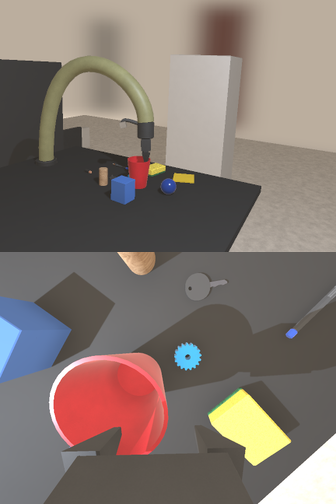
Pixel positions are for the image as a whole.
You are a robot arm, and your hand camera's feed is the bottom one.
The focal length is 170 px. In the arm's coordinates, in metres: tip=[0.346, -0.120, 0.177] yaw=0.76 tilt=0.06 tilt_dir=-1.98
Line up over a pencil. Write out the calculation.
Pencil: pixel (312, 313)
Where the gripper would land: (164, 393)
Gap right in the image ≈ 0.169 m
Gap up in the image ≈ 0.098 m
Image right, in the arm's axes = (cos(yaw), sin(yaw)) = (cos(0.76), sin(0.76)) = (0.725, 0.689)
Image up, in the arm's axes = (-sin(yaw), cos(yaw)) = (-0.689, 0.725)
Move = gap right · image right + gap up · image up = 0.169 · (0.725, 0.689) + 0.098 · (-0.689, 0.725) = (0.055, 0.187) m
Target = tip + move = (0.346, -0.120) + (0.055, 0.187) = (0.401, 0.067) m
Length of the move = √(0.055² + 0.187²) = 0.195 m
Lined up before the move (within 0.02 m)? 0.195 ≥ 0.02, so no
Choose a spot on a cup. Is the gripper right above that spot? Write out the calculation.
Cup: pixel (111, 401)
Where the gripper would land: (164, 393)
Gap right in the image ≈ -0.060 m
Gap up in the image ≈ 0.006 m (measured in the arm's xy plane; from this camera angle, the point appears below the landing spot)
Image right, in the arm's axes = (cos(yaw), sin(yaw)) = (cos(0.76), sin(0.76)) = (0.725, 0.689)
Image up, in the arm's axes = (-sin(yaw), cos(yaw)) = (-0.689, 0.725)
Move = gap right · image right + gap up · image up = -0.060 · (0.725, 0.689) + 0.006 · (-0.689, 0.725) = (-0.048, -0.037) m
Target = tip + move = (0.346, -0.120) + (-0.048, -0.037) = (0.298, -0.157) m
Length of the move = √((-0.048)² + (-0.037)²) = 0.061 m
Lined up (within 0.02 m)? 0.061 ≥ 0.02, so no
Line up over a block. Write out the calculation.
Block: pixel (28, 338)
Where the gripper would land: (164, 393)
Gap right in the image ≈ -0.121 m
Gap up in the image ≈ 0.079 m
Image right, in the arm's axes = (cos(yaw), sin(yaw)) = (cos(0.76), sin(0.76)) = (0.725, 0.689)
Image up, in the arm's axes = (-sin(yaw), cos(yaw)) = (-0.689, 0.725)
Move = gap right · image right + gap up · image up = -0.121 · (0.725, 0.689) + 0.079 · (-0.689, 0.725) = (-0.142, -0.026) m
Target = tip + move = (0.346, -0.120) + (-0.142, -0.026) = (0.204, -0.146) m
Length of the move = √((-0.142)² + (-0.026)²) = 0.144 m
Lined up before the move (within 0.02 m)? 0.144 ≥ 0.02, so no
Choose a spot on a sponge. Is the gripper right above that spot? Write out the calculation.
Sponge: pixel (248, 426)
Where the gripper would land: (164, 393)
Gap right in the image ≈ 0.104 m
Gap up in the image ≈ -0.033 m
Image right, in the arm's axes = (cos(yaw), sin(yaw)) = (cos(0.76), sin(0.76)) = (0.725, 0.689)
Image up, in the arm's axes = (-sin(yaw), cos(yaw)) = (-0.689, 0.725)
Move = gap right · image right + gap up · image up = 0.104 · (0.725, 0.689) + (-0.033) · (-0.689, 0.725) = (0.098, 0.048) m
Target = tip + move = (0.346, -0.120) + (0.098, 0.048) = (0.444, -0.072) m
Length of the move = √(0.098² + 0.048²) = 0.109 m
Lined up (within 0.02 m)? 0.109 ≥ 0.02, so no
